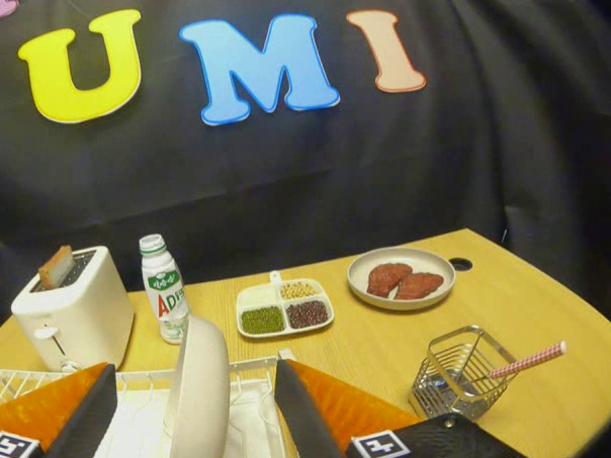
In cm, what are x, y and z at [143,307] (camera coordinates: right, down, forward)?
(-31.0, 18.1, 57.4)

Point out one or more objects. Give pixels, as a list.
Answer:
- plate [195,416]

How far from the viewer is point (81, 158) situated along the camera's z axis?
0.598m

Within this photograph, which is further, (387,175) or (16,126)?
(387,175)

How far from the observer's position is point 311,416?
0.097 meters

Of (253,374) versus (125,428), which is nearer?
(125,428)

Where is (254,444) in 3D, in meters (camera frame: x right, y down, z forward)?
(-0.033, 0.258, 0.277)

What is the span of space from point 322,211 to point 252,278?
285 mm

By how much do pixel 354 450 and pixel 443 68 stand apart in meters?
1.089

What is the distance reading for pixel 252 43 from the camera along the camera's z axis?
0.671m

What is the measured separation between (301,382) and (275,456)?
0.237 m

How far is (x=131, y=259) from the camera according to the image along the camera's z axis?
695 mm

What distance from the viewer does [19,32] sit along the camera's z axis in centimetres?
44.1

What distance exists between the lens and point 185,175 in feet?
2.270

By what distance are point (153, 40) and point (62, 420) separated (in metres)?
0.816

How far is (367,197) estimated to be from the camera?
2.812 ft

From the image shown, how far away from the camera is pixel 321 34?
72.5cm

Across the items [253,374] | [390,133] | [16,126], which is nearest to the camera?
[253,374]
